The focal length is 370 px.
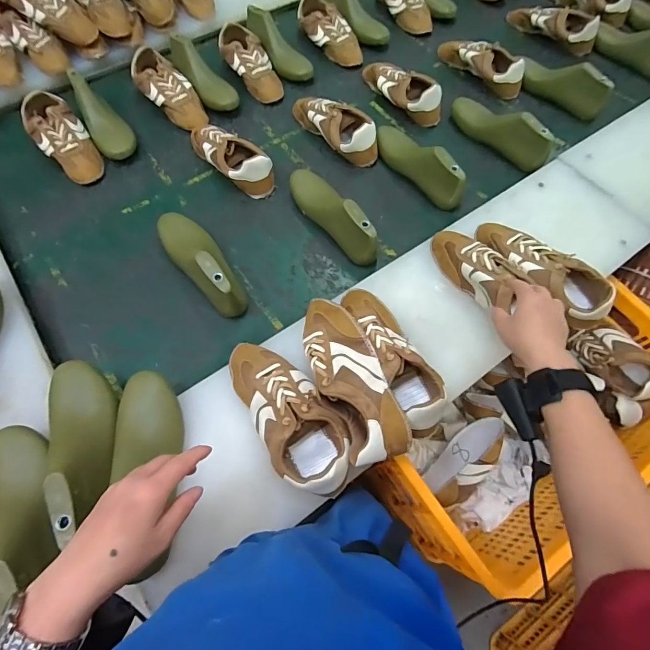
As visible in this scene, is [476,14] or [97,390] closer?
[97,390]

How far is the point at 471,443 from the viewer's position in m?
0.837

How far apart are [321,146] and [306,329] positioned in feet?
1.648

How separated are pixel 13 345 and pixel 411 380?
24.22 inches

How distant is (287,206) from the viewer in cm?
76.7

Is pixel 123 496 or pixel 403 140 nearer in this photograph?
pixel 123 496

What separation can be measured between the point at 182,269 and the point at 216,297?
111 millimetres

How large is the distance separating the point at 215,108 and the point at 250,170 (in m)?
0.291

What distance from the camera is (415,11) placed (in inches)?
40.11

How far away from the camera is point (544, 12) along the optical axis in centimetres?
99.4

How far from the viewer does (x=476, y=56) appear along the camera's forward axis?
90.8 centimetres

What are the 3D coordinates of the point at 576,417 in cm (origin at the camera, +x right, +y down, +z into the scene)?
(23.0, 8.4, 33.9)

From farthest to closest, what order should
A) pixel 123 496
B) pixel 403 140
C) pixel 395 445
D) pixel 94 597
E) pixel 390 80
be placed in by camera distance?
1. pixel 390 80
2. pixel 403 140
3. pixel 395 445
4. pixel 123 496
5. pixel 94 597

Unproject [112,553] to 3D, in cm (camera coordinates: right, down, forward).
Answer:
(-15.6, 16.7, 27.1)

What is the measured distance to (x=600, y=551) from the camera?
28.2cm

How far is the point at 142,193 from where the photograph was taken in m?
0.772

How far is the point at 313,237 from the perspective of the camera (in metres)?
0.735

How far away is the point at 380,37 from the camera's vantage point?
982 millimetres

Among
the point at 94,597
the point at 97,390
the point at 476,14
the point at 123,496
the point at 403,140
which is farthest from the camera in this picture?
the point at 476,14

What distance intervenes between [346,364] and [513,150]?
650 mm

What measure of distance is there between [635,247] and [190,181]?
2.885 ft

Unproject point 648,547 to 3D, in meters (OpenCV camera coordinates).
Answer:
(0.228, 0.157, 0.261)

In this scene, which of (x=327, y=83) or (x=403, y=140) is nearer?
(x=403, y=140)
